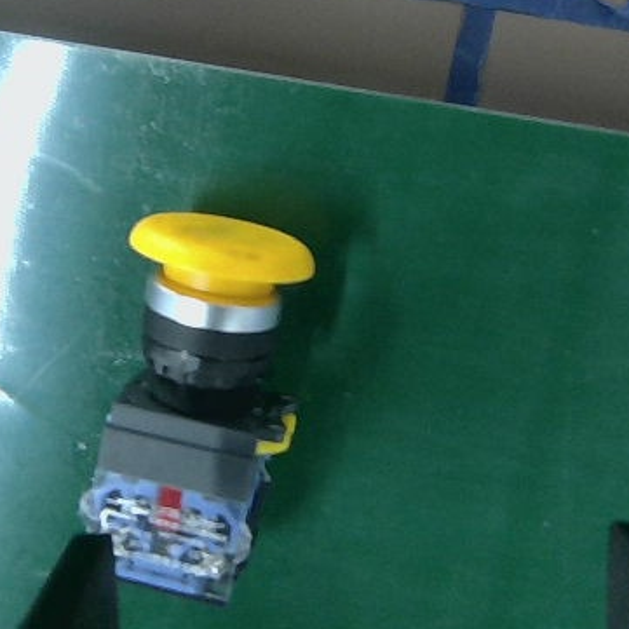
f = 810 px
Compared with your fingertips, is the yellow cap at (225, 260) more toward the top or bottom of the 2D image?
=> The yellow cap at (225, 260) is nearer the top of the 2D image than the fingertips.
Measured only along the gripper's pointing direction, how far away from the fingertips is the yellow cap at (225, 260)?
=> About 0.9 cm along the axis.
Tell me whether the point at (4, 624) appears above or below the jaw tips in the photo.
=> The point at (4, 624) appears below the jaw tips in the photo.
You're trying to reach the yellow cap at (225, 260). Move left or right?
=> Looks like left.
